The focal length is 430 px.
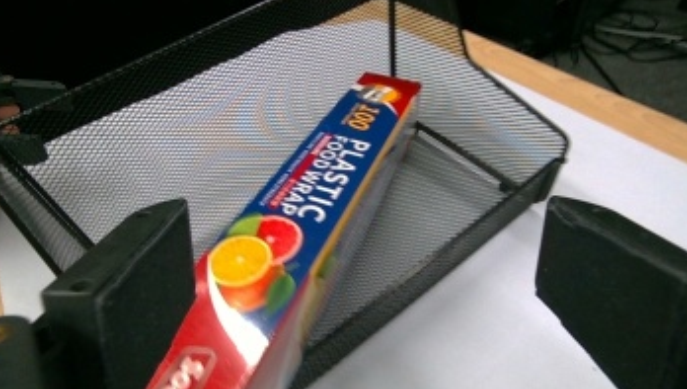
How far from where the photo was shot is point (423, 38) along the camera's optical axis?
352mm

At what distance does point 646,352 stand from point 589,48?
1986 millimetres

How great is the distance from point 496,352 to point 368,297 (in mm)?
89

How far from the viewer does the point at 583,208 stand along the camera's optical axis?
3.46 inches

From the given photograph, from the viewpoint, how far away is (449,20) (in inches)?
12.90

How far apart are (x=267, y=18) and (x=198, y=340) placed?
23.0cm

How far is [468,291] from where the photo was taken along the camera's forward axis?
0.304m

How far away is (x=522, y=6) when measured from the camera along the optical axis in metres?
1.640

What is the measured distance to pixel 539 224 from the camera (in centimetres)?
33.6

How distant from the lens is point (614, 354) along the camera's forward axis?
0.078 metres

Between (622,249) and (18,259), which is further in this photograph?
(18,259)

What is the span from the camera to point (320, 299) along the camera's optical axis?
225 mm

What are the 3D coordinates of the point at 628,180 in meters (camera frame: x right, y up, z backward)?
(0.232, 0.011, -0.357)

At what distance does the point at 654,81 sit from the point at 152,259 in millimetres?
1913

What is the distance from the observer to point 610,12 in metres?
1.852

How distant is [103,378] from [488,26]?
6.468 feet

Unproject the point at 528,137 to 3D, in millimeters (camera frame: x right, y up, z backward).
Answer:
(133, 42, -315)

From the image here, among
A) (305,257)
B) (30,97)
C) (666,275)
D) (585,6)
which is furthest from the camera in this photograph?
(585,6)

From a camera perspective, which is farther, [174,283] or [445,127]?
[445,127]

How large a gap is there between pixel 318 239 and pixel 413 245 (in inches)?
5.36

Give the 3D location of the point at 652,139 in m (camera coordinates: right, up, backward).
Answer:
(0.281, 0.050, -0.398)

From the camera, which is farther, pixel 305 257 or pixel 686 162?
pixel 686 162

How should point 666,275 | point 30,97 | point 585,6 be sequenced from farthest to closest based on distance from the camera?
point 585,6 > point 30,97 > point 666,275
